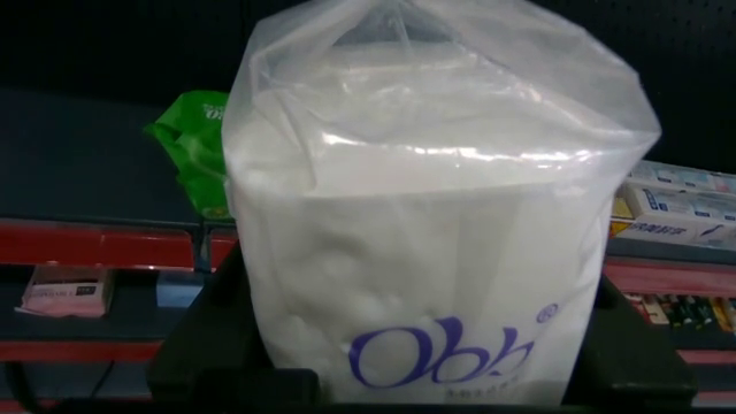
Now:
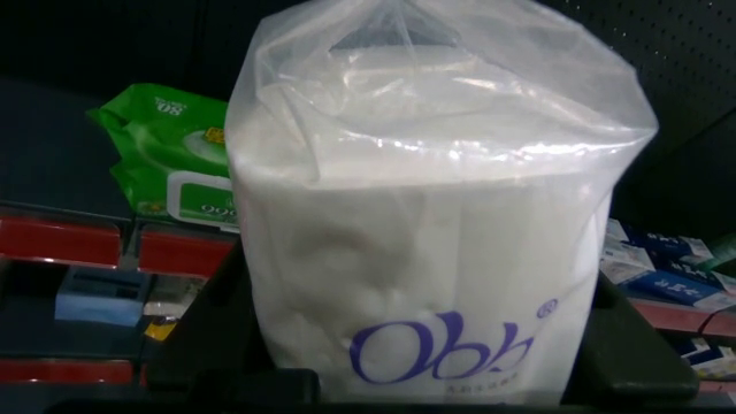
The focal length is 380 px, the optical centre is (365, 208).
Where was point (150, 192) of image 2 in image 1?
[210, 199]
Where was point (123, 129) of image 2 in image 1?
[176, 142]
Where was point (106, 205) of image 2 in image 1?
[176, 212]
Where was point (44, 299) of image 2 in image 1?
[147, 289]
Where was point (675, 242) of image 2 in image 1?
out of view
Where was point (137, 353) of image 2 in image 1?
hidden
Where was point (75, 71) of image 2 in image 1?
[137, 84]
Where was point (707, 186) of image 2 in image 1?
out of view
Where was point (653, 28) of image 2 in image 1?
out of view
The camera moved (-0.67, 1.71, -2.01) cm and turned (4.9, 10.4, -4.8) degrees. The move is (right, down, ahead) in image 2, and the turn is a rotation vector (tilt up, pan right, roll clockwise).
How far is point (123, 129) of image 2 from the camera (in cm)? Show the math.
In image 1: (176, 142)
Lens distortion: small
With the camera's turn undone = (176, 142) rotated by (-4.9, -10.4, 4.8) degrees = (90, 149)
Disparity in x = 90 - 123 = -33 px
Pixels from centre = 90 - 365 = -275 px
Depth = (focal length * move right - pixels from centre * move ahead) / disparity = (380 * (-0.67) - (-275) * (-2.01)) / (-33) = (-254.6 - 552.75) / (-33) = -807.35 / (-33) = 24.5 cm
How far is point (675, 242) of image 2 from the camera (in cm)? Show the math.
In image 1: out of view, so can't triangulate
Depth: about 60.5 cm
